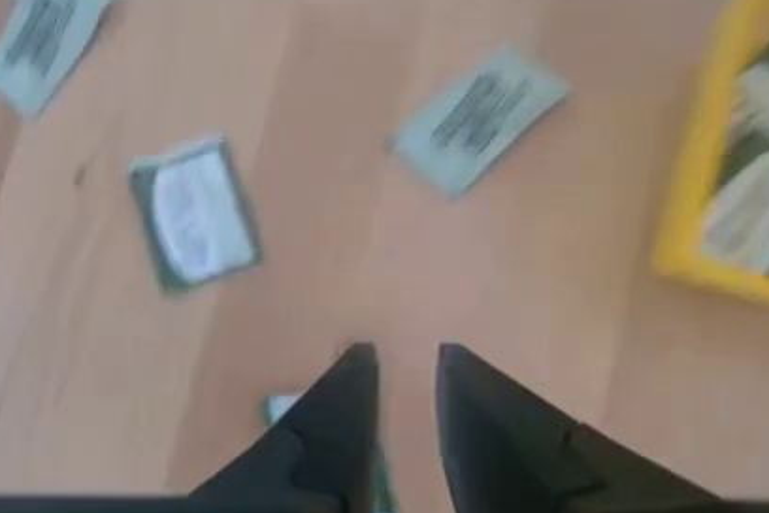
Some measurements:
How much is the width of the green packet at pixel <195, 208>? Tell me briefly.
Something like 3.7 centimetres.
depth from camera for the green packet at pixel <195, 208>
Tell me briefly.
About 22.3 centimetres from the camera.
